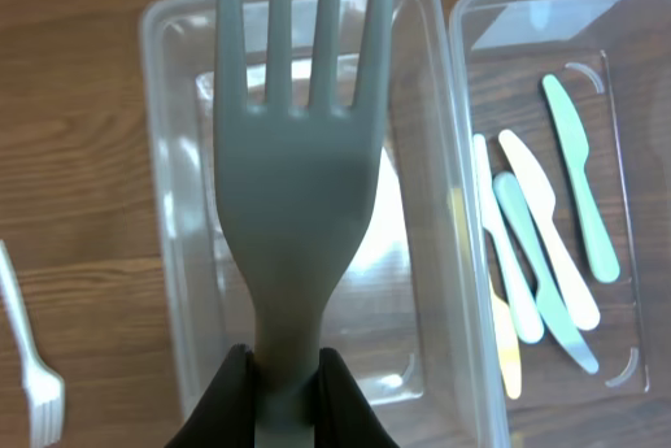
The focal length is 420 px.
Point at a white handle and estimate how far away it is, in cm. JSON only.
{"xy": [578, 298], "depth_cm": 34.2}
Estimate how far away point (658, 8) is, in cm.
28.6
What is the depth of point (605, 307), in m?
0.350
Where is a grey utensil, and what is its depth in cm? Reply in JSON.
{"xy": [552, 309], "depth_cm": 34.2}
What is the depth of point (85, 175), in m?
0.352
